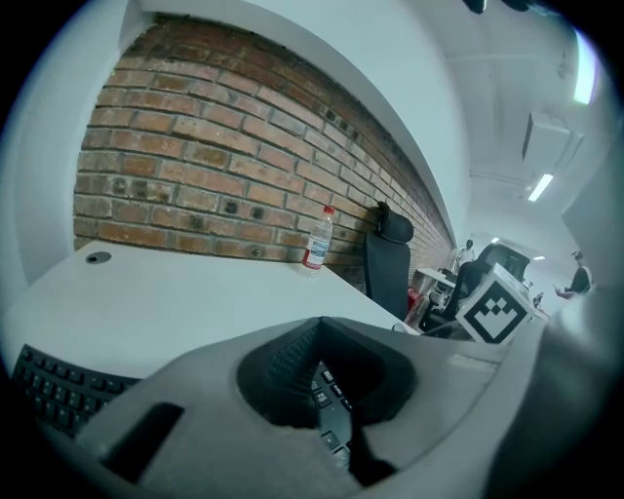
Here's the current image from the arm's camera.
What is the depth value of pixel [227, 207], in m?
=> 0.362
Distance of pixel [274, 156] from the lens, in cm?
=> 38.2
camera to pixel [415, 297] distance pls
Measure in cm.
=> 121.8
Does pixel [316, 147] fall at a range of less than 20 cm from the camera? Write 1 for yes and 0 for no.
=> 0
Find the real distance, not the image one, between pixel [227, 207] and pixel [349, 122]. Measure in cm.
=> 54.4
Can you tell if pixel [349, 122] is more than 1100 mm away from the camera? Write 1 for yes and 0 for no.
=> 0
